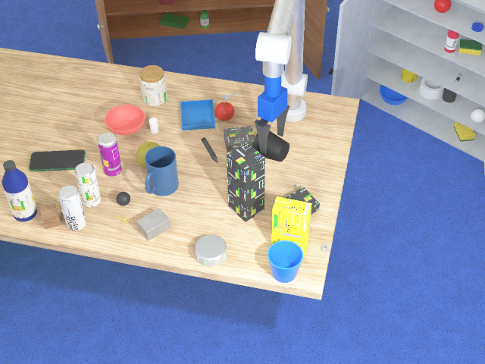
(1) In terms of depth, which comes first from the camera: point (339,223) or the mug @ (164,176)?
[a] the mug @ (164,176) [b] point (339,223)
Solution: [a]
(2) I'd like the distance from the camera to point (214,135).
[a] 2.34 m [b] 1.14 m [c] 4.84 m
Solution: [a]
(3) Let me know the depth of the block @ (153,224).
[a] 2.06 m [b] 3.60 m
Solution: [a]
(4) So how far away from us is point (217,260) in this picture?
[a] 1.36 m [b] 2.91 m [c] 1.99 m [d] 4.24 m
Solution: [c]
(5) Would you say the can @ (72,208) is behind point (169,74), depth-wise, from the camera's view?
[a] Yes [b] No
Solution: [b]
